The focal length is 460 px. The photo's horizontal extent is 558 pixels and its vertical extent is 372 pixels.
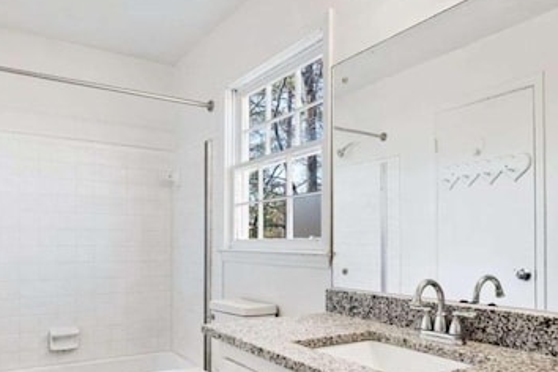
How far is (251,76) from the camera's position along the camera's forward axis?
268cm

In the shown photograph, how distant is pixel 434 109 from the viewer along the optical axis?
1593 millimetres

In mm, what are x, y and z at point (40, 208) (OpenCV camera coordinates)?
(-1592, 164, 3110)

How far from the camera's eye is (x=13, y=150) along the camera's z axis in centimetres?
307

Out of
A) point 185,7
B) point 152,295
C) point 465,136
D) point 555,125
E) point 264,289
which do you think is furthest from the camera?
point 152,295

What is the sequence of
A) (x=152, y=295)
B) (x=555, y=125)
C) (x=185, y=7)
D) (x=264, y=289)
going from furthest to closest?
1. (x=152, y=295)
2. (x=185, y=7)
3. (x=264, y=289)
4. (x=555, y=125)

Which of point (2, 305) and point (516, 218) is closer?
point (516, 218)

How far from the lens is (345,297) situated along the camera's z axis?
1.82 metres

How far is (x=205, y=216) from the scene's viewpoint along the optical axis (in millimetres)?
2993

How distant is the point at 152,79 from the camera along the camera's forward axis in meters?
3.64

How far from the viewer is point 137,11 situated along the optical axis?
287cm

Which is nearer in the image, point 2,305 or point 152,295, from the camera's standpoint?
point 2,305

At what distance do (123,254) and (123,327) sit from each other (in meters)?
0.53

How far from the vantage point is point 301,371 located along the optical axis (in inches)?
43.3

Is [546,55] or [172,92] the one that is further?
[172,92]

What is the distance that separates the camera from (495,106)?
1401 millimetres

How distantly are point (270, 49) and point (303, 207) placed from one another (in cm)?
84

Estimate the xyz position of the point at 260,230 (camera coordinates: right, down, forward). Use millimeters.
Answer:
(-103, 264, 2627)

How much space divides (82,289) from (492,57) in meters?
2.88

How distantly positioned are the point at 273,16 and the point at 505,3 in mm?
1314

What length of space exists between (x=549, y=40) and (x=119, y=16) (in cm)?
244

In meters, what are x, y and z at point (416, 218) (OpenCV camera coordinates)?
(0.48, 0.12, 1.60)

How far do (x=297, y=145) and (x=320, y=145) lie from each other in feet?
0.70
